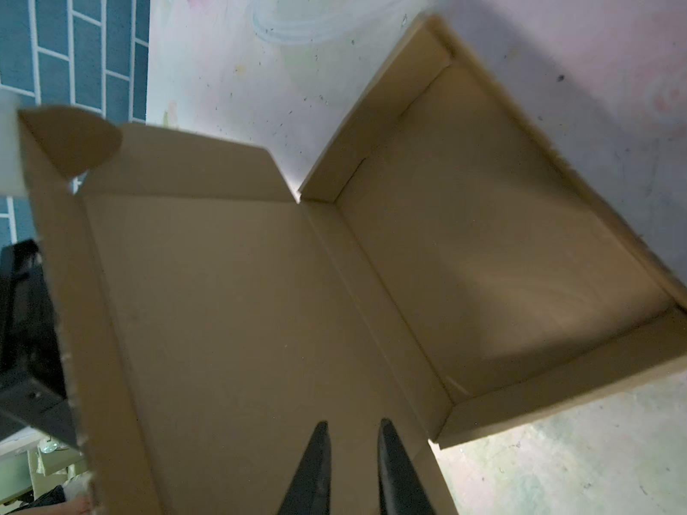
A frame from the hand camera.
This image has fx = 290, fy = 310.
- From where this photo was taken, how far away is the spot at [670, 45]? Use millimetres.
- ~140 millimetres
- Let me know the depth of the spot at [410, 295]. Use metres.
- ~0.225 metres
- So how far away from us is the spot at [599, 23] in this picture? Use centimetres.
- ~15.5 centimetres
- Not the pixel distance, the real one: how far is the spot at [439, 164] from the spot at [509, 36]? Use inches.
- ~3.1 inches
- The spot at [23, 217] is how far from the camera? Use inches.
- ~20.9 inches
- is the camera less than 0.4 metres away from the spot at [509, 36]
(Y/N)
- Y
